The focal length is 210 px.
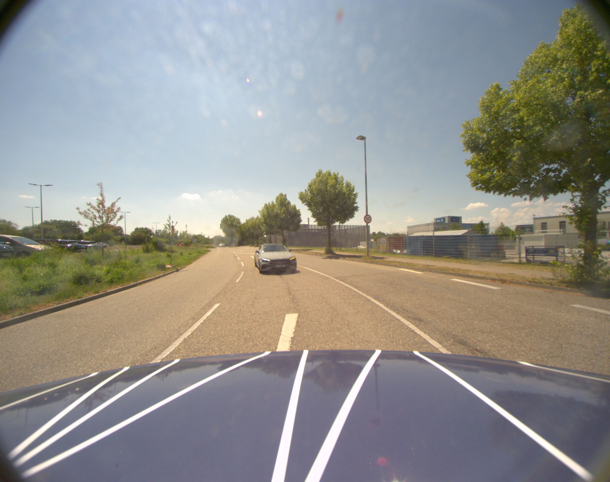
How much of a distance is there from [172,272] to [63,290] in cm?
529

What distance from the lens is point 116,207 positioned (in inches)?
501

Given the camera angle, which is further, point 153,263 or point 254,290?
point 153,263

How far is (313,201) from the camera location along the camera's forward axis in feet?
62.3

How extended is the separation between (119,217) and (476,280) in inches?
732

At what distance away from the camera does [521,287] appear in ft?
20.5

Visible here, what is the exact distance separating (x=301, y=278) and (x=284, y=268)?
1.14 metres

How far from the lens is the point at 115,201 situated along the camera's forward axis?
41.5ft

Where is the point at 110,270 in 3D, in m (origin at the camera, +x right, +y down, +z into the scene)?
(-8.13, 1.13, 8.88)

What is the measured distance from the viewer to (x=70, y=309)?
224 inches

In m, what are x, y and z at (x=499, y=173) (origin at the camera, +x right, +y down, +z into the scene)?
(6.43, -2.33, 7.11)

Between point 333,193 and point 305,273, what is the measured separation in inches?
335

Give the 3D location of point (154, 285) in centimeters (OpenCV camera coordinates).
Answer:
(-644, 180, 906)

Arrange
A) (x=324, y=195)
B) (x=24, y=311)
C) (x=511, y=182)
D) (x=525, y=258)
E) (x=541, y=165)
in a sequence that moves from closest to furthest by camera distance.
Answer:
(x=24, y=311), (x=541, y=165), (x=511, y=182), (x=525, y=258), (x=324, y=195)

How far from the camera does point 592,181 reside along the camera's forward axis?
18.4 ft

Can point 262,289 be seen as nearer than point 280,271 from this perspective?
Yes

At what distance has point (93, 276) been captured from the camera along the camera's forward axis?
803 cm

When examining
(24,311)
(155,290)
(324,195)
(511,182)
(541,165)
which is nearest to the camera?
(24,311)

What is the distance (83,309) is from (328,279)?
784 centimetres

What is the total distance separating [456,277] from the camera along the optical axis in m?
7.97

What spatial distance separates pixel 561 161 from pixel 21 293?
15.3 meters

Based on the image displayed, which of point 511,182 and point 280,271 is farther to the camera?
point 280,271

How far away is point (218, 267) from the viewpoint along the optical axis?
14575 mm
